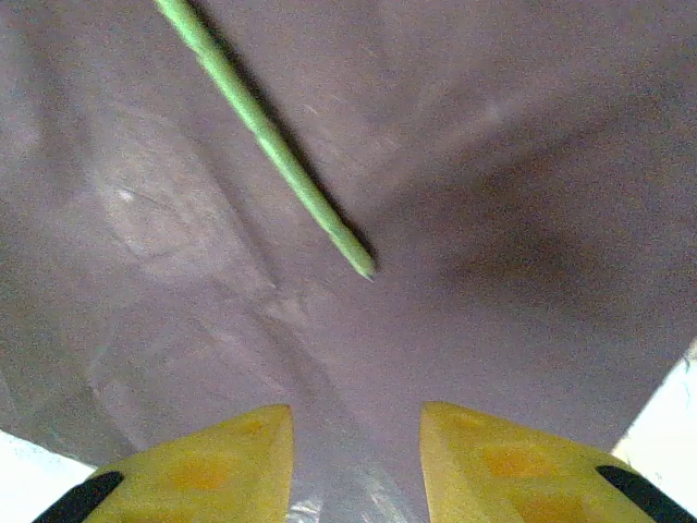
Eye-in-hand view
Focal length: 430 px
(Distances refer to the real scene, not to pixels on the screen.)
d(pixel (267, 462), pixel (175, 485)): 15 mm
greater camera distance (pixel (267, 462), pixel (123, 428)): pixel (123, 428)
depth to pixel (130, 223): 139 mm
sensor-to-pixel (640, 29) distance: 74 mm
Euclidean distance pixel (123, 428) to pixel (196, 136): 168 mm
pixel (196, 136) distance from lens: 115 mm
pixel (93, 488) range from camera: 60 mm
